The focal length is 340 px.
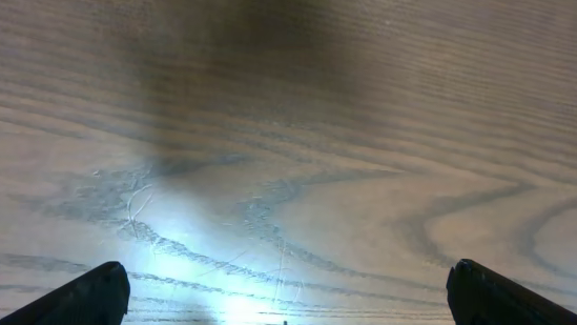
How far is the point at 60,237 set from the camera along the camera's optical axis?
19.5 centimetres

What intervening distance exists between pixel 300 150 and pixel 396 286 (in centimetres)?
11.9

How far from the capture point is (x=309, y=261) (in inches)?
8.92

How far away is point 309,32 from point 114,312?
0.608ft

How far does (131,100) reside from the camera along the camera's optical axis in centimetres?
19.8

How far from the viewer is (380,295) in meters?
0.24

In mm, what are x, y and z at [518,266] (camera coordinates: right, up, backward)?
(177, -80, -261)

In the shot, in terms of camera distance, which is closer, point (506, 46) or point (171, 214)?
point (171, 214)

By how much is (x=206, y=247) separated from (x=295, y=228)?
2.26 inches

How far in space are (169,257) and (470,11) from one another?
0.26 metres

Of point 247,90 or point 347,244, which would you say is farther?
point 347,244

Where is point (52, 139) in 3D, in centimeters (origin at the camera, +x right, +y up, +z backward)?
(-13.3, 1.3, -19.1)

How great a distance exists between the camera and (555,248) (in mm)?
266

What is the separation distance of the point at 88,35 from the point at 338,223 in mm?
189

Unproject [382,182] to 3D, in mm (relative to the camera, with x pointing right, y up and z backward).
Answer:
(64, -14, -233)

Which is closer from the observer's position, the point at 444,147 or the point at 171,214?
the point at 171,214

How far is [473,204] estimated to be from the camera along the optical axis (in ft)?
0.81

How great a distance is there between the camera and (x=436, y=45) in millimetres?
233

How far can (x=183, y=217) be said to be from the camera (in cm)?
20.8

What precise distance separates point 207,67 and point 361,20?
10.4 cm

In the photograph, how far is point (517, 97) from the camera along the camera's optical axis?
0.25 m
